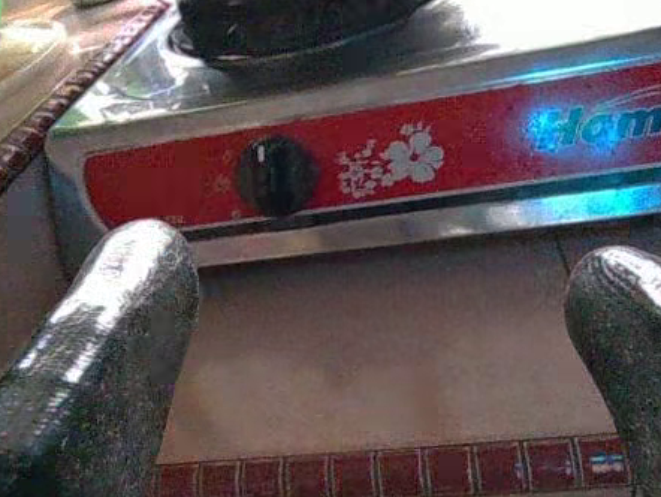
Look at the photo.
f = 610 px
how much farther the spot at (12, 289) is than the spot at (374, 455): 5.7 centimeters
camera-to-spot at (586, 184) distance: 27.4 centimeters
depth of the spot at (403, 96): 28.7 centimeters
depth reading for the spot at (392, 294): 31.4 centimeters
